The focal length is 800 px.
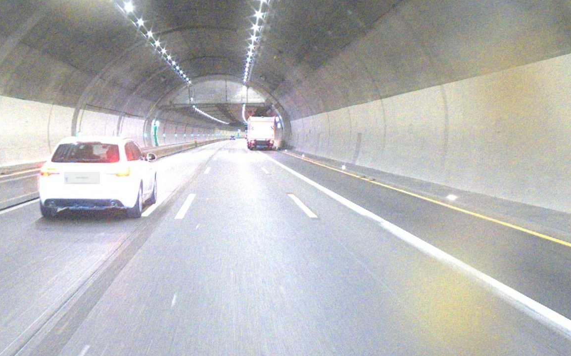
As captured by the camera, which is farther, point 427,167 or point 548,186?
point 427,167

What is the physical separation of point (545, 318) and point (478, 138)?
15755 millimetres

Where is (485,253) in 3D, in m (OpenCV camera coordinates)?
(2.62, 0.95, 10.80)

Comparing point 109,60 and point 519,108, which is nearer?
point 519,108

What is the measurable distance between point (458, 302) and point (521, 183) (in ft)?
37.7

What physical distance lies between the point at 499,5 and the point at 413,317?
12592 mm

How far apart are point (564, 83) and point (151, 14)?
30.1m

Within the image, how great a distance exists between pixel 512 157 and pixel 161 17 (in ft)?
96.4

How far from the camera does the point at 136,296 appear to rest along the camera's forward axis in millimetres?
7625

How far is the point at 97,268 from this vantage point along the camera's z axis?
9210mm

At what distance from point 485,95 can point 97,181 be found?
12.2 meters

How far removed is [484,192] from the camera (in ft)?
68.2

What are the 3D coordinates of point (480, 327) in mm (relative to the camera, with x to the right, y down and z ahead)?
(1587, 1158, 6697)

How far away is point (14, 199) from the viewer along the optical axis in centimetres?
1662

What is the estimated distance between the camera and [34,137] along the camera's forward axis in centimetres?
4053

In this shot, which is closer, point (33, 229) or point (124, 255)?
point (124, 255)

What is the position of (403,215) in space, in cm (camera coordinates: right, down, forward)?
(230, 69, 1588)

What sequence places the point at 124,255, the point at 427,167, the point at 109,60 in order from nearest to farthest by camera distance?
the point at 124,255
the point at 427,167
the point at 109,60

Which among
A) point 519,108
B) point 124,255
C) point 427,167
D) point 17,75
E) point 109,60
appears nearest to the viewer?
point 124,255

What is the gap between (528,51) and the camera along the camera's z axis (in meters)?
17.8

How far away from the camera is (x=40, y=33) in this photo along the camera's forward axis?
32.9 metres

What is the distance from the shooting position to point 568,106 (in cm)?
1648

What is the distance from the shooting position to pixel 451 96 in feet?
80.8
